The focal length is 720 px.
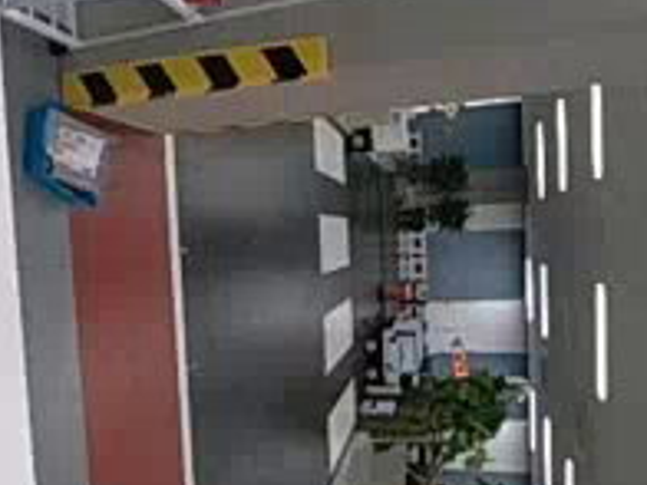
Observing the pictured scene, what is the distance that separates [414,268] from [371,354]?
5.585 ft

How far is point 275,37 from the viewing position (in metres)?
1.98

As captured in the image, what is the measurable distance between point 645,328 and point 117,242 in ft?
17.80

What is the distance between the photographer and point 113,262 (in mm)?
2399

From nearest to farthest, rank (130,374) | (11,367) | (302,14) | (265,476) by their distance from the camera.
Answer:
1. (11,367)
2. (302,14)
3. (130,374)
4. (265,476)

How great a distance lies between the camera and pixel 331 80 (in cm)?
213.9

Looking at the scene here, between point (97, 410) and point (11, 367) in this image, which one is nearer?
point (11, 367)

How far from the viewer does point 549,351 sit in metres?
9.67

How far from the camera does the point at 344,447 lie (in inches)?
302.58

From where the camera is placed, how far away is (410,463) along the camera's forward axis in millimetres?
9576

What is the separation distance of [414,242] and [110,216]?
28.987 feet

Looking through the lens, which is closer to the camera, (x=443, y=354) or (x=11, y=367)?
(x=11, y=367)

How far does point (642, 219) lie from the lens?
663.5 centimetres

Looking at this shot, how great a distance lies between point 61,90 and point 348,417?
21.646 feet

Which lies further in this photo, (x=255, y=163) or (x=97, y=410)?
(x=255, y=163)

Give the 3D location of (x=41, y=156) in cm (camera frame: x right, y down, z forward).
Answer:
(-76.6, -23.7, 186.6)

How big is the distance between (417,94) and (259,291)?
2244 millimetres

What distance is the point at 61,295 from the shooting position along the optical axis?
2020 millimetres

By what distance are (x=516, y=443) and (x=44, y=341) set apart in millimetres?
9465

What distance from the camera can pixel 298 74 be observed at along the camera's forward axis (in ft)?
6.58

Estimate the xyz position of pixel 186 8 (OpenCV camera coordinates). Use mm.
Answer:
(-355, -599, 1841)

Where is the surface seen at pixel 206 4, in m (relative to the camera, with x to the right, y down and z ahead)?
(-0.318, -0.634, 1.930)

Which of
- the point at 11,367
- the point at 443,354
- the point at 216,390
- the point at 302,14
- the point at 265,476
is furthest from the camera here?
the point at 443,354
